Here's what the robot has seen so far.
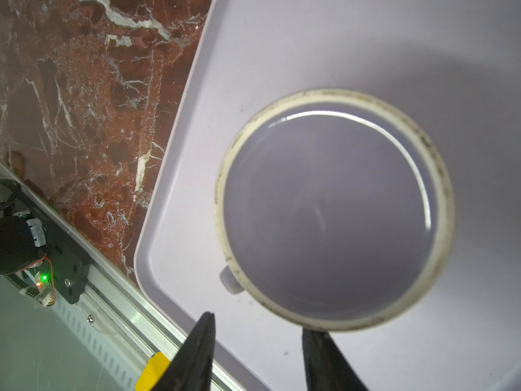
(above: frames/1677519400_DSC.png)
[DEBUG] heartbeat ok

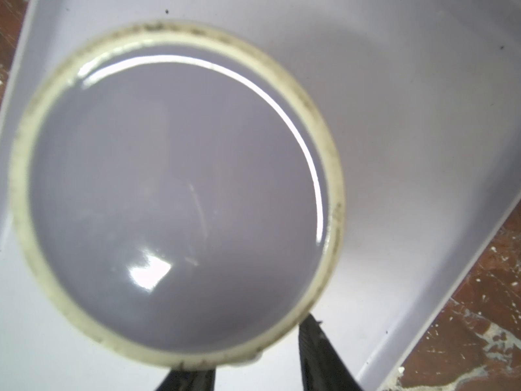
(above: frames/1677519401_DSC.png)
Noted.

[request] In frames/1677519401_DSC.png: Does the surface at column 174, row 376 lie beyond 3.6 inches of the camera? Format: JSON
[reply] {"estimate": false}
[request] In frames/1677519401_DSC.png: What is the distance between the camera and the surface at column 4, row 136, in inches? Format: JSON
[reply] {"estimate_in": 4.6}
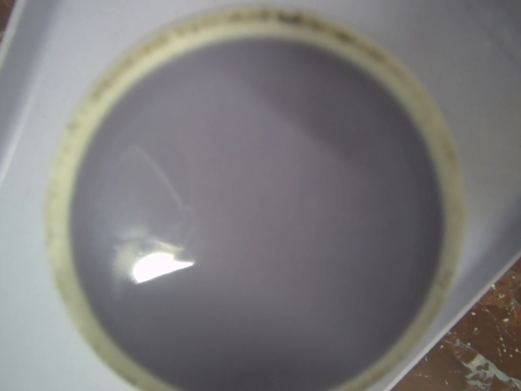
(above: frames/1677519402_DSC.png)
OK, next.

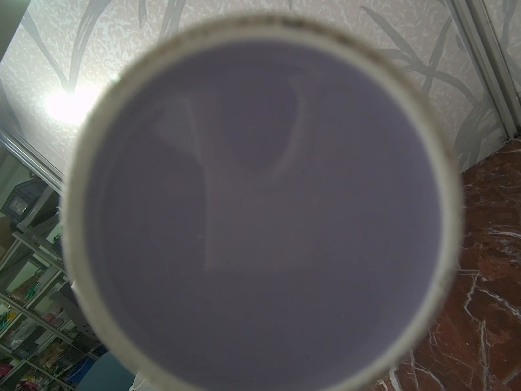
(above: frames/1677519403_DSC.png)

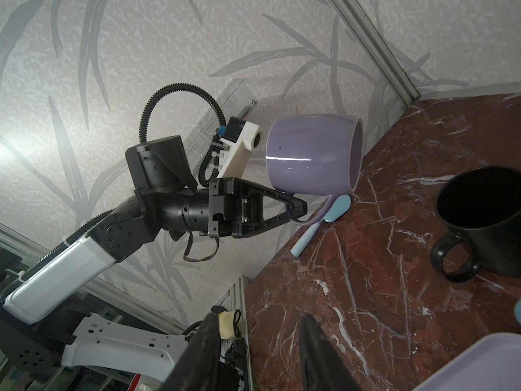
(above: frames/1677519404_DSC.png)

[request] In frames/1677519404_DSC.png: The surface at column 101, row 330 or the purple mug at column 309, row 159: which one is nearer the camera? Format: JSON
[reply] {"estimate": "purple mug at column 309, row 159"}
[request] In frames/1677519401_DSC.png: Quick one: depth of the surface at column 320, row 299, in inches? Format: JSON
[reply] {"estimate_in": 5.9}
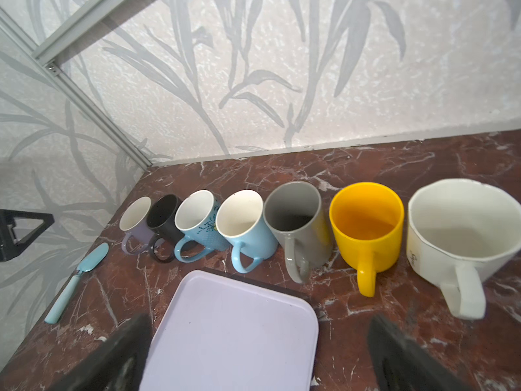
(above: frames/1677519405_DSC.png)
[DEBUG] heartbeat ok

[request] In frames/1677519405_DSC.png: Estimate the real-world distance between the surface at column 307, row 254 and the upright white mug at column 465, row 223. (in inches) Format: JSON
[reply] {"estimate_in": 7.1}
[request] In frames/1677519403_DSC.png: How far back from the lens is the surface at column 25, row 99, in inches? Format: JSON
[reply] {"estimate_in": 22.7}
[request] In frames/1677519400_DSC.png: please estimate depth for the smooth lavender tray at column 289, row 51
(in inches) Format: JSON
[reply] {"estimate_in": 5.9}
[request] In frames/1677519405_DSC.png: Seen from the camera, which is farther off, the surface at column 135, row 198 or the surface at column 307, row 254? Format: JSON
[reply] {"estimate": "surface at column 135, row 198"}
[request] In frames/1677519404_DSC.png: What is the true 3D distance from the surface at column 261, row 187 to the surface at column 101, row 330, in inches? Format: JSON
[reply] {"estimate_in": 15.1}
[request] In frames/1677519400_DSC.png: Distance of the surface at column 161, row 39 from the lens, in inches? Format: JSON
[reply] {"estimate_in": 7.5}
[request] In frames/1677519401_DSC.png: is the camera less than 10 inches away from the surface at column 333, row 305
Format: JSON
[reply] {"estimate": true}
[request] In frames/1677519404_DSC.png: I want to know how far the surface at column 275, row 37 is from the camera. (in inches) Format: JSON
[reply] {"estimate_in": 22.3}
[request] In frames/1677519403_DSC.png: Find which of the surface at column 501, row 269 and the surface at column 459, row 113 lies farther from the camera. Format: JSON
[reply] {"estimate": "surface at column 459, row 113"}
